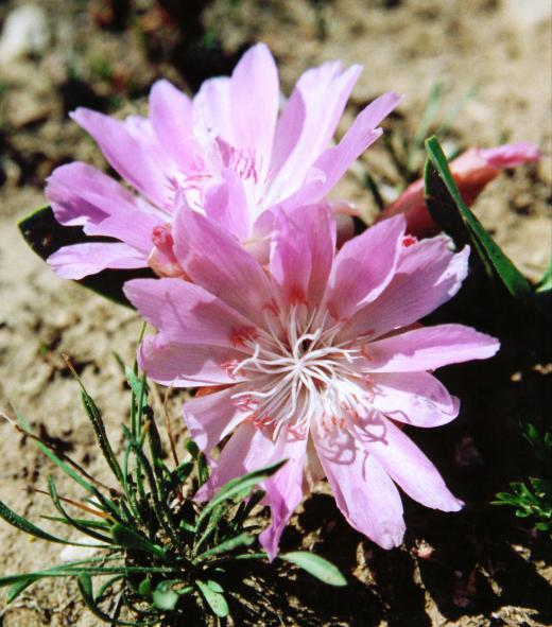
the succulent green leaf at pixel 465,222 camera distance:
0.137 m
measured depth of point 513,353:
0.146 m
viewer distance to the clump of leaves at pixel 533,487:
0.133 m
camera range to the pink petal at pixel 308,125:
0.139 m
